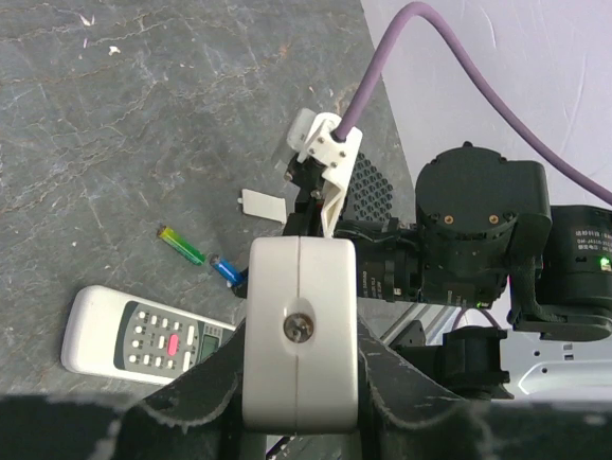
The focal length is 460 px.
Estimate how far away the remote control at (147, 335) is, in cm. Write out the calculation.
Real size ≈ 5.2 cm
Edges: (135, 379), (157, 303)
Apparent size = sqrt((157 - 135)^2 + (379 - 303)^2) = 79 px
Depth = focal length * real size / apparent size = 460 * 5.2 / 79 = 30.3 cm
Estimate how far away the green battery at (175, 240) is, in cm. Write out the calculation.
Real size ≈ 4.3 cm
Edges: (159, 228), (203, 262)
Apparent size = sqrt((203 - 159)^2 + (262 - 228)^2) = 56 px
Depth = focal length * real size / apparent size = 460 * 4.3 / 56 = 35.3 cm
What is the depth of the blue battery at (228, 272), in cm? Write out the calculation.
Real size ≈ 3.3 cm
Edges: (212, 255), (239, 283)
Apparent size = sqrt((239 - 212)^2 + (283 - 255)^2) = 39 px
Depth = focal length * real size / apparent size = 460 * 3.3 / 39 = 38.9 cm
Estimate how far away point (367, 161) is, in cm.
61.7
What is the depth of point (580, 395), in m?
0.448
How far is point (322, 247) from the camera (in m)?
0.081
